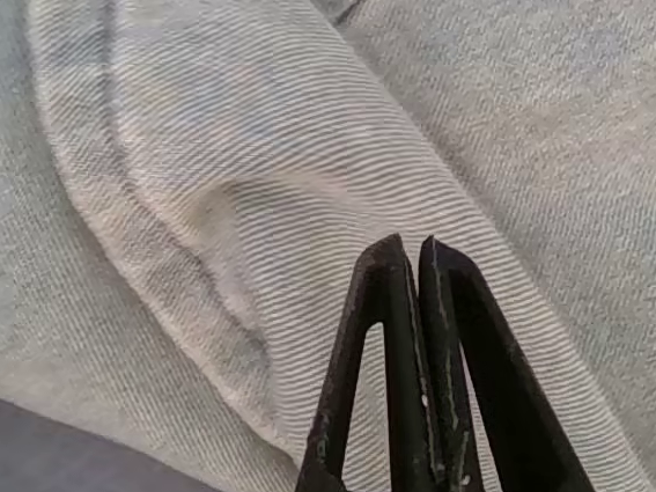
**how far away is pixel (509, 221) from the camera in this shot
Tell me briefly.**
Maybe 6.3 inches.

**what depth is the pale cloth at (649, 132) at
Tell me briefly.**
Approximately 6.2 inches.

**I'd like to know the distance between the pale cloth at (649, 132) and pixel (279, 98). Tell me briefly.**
approx 3.1 inches

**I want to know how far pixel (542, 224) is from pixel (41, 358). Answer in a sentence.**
My estimate is 4.3 inches.

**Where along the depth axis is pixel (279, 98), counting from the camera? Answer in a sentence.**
The depth is 5.6 inches.

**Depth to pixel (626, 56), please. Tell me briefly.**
Roughly 6.1 inches.

